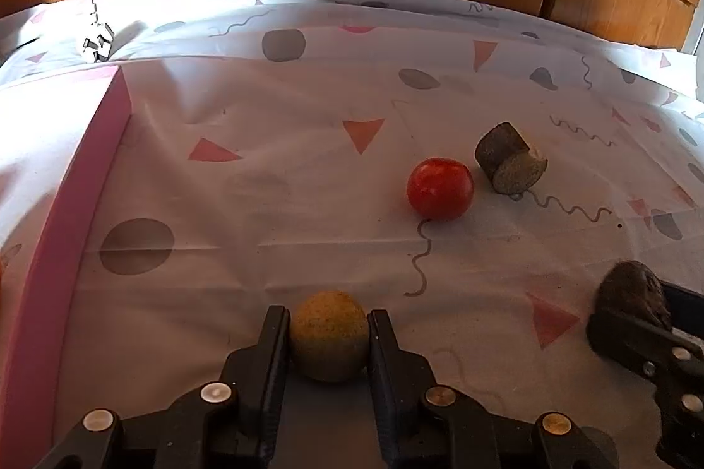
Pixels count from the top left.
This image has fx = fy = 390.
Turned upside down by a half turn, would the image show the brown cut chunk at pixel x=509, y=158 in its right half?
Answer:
No.
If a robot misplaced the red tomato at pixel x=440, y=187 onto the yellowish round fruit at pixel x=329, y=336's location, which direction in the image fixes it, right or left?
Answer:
Right.
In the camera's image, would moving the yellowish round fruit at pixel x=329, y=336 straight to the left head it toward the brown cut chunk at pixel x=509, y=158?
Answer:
No.
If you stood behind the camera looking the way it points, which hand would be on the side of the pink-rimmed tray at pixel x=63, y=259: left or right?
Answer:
Left.
